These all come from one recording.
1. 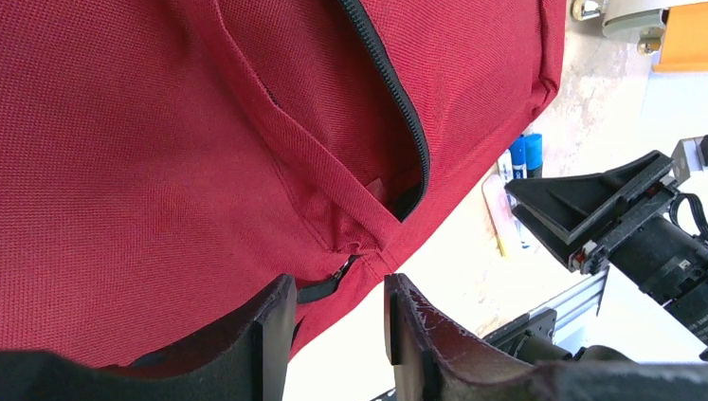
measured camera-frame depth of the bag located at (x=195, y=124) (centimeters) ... 18.0
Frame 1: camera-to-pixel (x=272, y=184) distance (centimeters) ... 20.7
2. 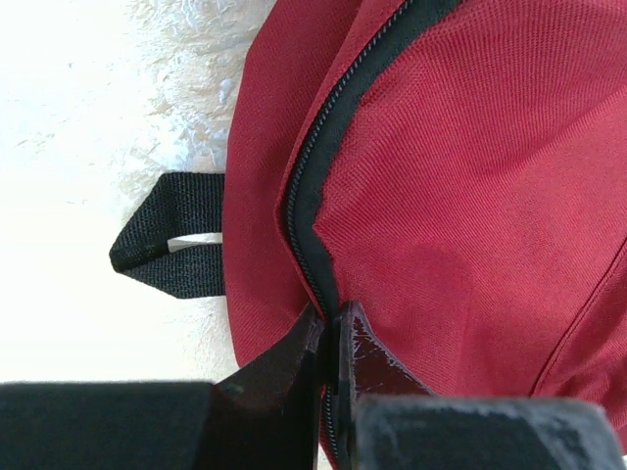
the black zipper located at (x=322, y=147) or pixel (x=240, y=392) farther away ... black zipper located at (x=322, y=147)
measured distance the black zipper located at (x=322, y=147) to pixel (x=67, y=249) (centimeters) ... 11.2
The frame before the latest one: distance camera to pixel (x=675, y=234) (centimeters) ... 31.1
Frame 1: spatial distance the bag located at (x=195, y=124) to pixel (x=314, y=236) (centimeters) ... 8.5
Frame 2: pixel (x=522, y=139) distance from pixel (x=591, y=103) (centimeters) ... 3.2
